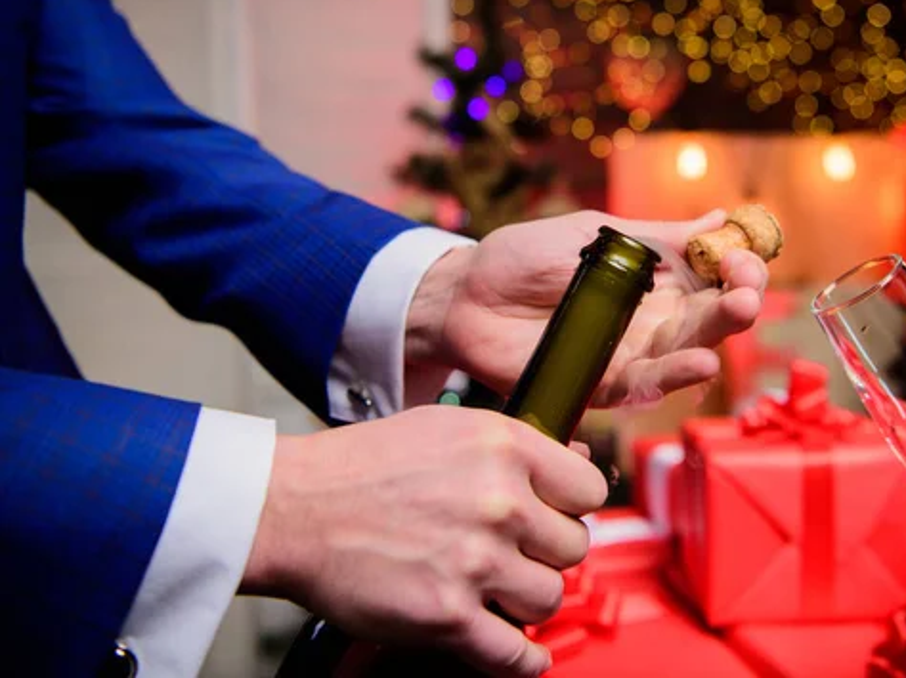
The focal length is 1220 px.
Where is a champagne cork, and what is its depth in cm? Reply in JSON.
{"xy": [734, 235], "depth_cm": 56.5}
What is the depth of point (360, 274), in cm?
69.8
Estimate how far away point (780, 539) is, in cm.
71.6
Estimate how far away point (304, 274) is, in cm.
71.0
